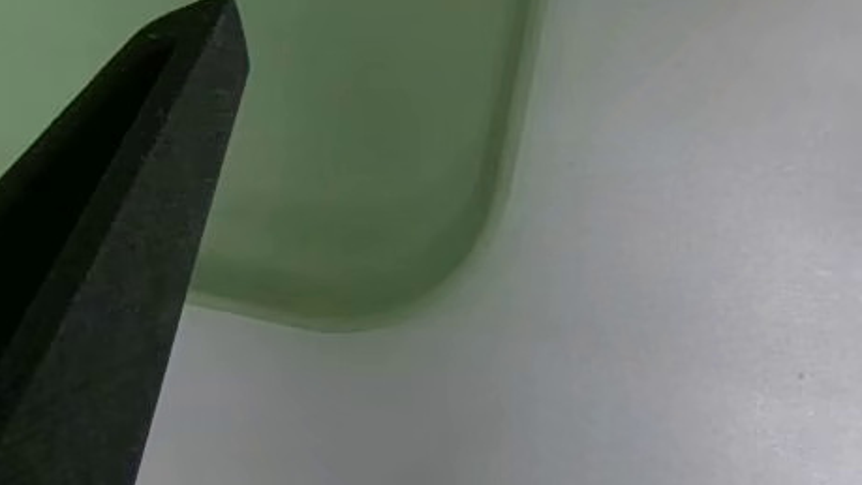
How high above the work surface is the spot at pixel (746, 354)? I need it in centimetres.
around 0.0 cm
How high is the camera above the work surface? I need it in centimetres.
around 24.7 cm
